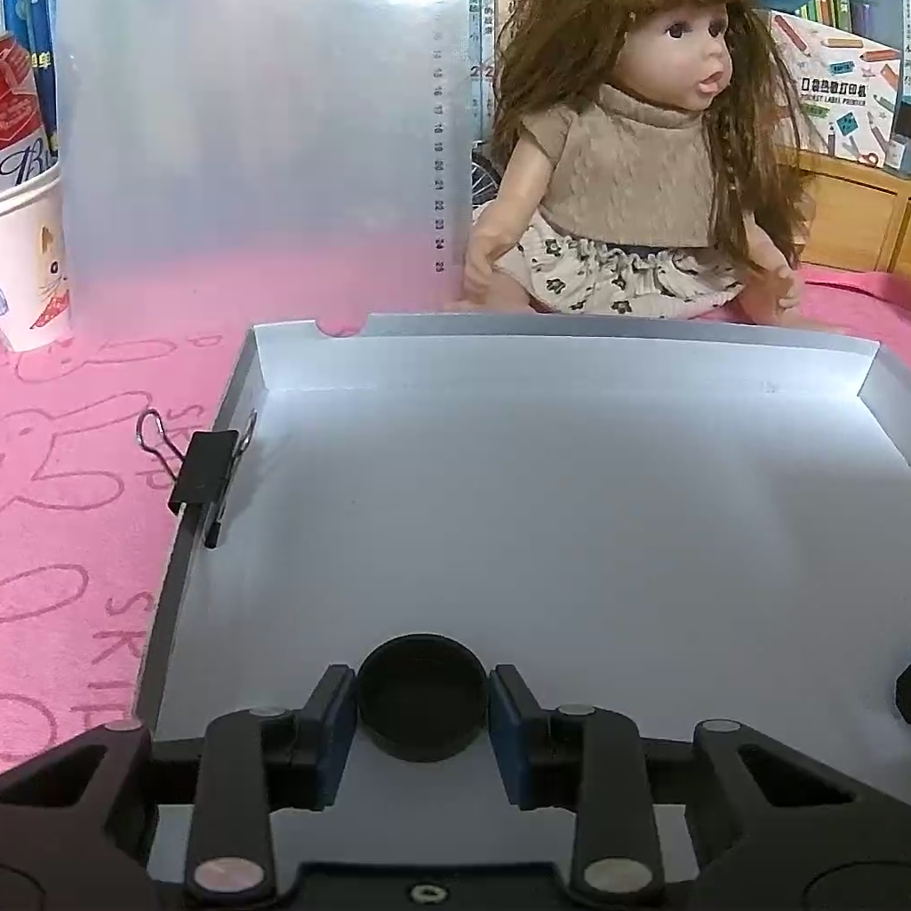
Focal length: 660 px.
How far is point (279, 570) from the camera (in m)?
0.20
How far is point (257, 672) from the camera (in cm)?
17.8
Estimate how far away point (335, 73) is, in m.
0.27
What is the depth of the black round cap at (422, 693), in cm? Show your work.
Actual size: about 3.3 cm
Edge pixels: (422, 635), (422, 763)
Size in the image = 763 - 635 = 128 px
Depth = focal length * actual size / size in the image = 660 * 3.3 / 128 = 17.0 cm
